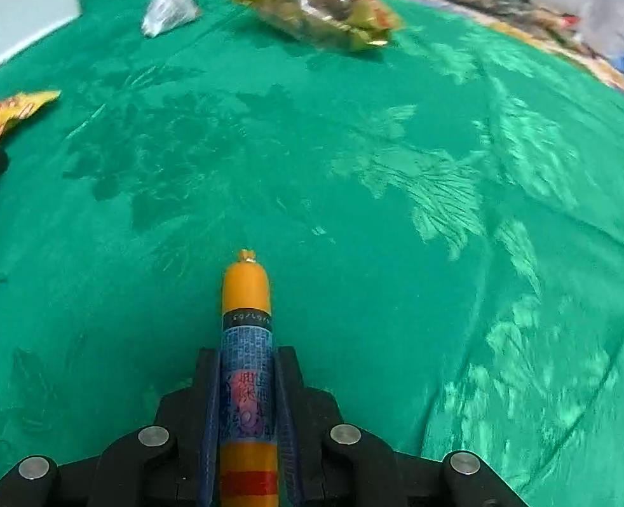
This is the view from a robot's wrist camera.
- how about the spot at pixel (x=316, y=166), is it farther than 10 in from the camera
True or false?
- False
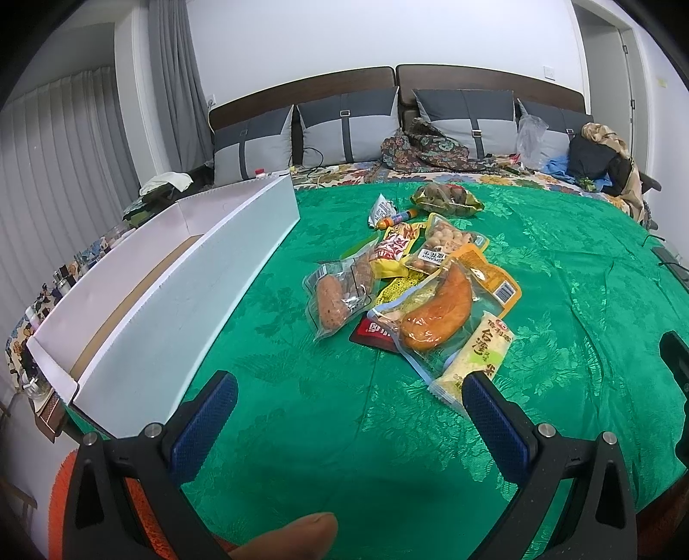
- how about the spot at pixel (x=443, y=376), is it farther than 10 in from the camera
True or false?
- False
